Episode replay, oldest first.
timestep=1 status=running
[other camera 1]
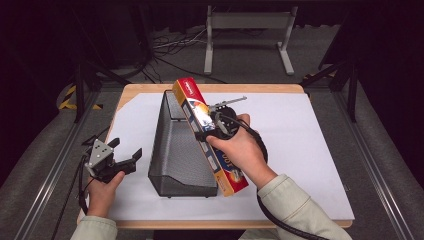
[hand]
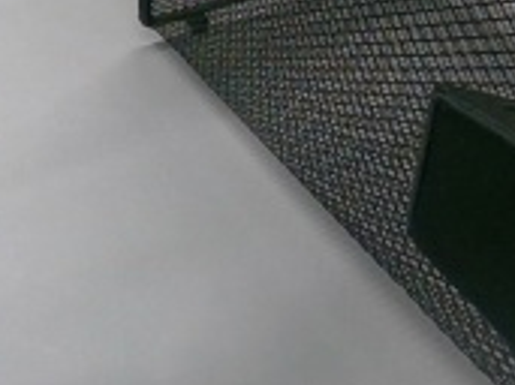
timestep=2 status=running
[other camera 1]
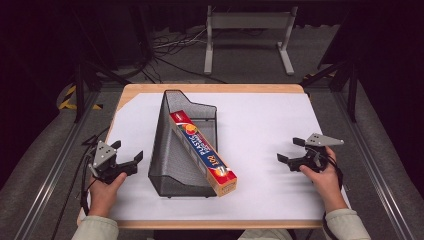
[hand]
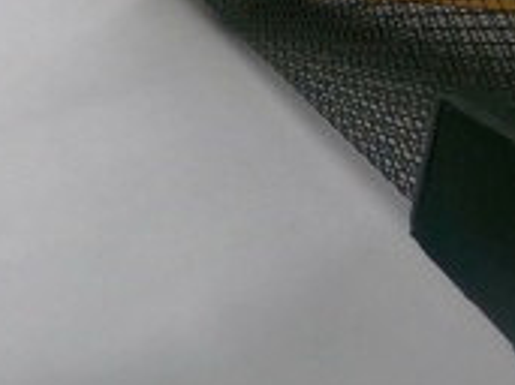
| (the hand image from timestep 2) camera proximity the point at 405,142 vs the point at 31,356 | the point at 31,356 |
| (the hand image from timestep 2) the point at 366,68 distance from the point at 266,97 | 1.5 inches |
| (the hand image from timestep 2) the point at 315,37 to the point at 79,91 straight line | 3.7 inches |
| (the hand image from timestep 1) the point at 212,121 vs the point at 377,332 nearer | the point at 377,332 |
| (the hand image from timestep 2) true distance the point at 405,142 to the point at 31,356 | 5.6 inches |
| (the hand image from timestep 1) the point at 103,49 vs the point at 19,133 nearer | the point at 19,133 |
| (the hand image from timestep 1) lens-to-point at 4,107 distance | 10.6 inches |
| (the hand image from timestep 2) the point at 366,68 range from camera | 10.0 inches |
